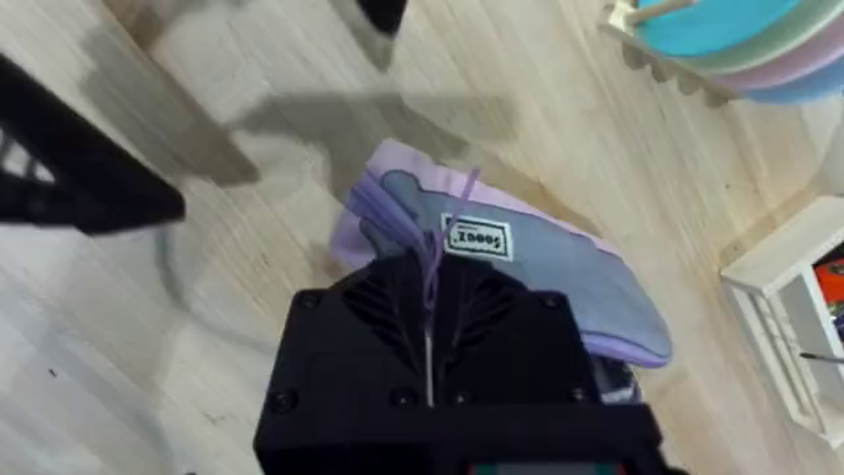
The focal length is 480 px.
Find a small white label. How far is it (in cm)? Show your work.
Position in the image: (479, 238)
Opposite edges: (450, 233), (512, 243)
Size in the image = √((512 − 450)² + (243 − 233)²) = 63 px
True size ≈ 2.8 cm
Depth = focal length × true size / size in the image = 480 × 2.8 / 63 = 21.3 cm
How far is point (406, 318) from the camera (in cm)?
16.1
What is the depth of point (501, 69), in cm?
31.7
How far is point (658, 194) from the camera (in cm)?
36.5
